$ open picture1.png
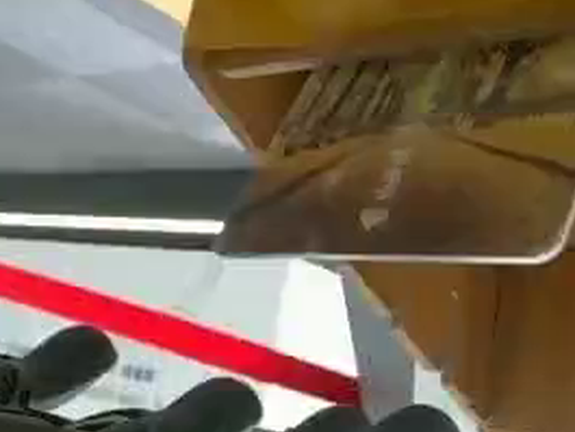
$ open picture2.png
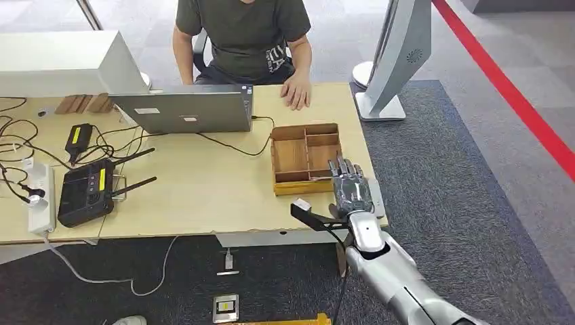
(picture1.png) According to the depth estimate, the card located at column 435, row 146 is 13.0cm from the camera.
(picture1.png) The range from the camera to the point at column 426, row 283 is 23.5cm.
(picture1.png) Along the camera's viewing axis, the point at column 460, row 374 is 24.5cm out.
